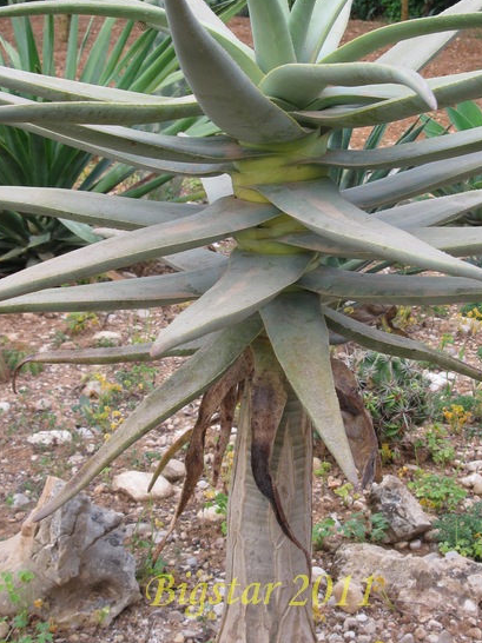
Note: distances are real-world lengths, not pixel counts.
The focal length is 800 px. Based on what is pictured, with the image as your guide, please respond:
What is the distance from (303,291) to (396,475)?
5.43 feet

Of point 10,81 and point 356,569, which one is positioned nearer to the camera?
point 10,81

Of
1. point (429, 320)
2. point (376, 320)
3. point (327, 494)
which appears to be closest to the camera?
point (376, 320)

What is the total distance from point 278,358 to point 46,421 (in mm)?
1985

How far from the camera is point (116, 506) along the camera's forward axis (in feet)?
8.21

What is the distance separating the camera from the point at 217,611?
2048mm

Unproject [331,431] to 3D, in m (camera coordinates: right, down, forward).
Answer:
(0.12, 0.14, 1.02)

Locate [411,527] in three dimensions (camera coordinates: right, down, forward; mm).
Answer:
(503, 605, 2352)

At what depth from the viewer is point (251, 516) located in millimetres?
1527

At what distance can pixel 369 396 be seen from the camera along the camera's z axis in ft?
9.80

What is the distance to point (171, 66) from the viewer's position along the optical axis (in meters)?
4.04

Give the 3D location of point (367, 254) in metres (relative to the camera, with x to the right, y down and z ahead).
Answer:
(0.18, -0.09, 1.12)

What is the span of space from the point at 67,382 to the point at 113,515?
1260mm

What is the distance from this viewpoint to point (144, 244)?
111 cm

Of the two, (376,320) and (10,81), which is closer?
(10,81)

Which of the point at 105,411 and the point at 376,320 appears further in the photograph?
the point at 105,411

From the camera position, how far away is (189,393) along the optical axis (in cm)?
122

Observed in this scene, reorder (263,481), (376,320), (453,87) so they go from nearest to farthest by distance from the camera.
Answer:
(453,87), (263,481), (376,320)

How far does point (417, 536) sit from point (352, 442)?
1083mm

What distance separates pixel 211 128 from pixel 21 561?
256cm

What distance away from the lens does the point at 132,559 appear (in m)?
2.12

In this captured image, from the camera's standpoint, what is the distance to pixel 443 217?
130 centimetres

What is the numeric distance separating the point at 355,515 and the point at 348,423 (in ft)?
3.54
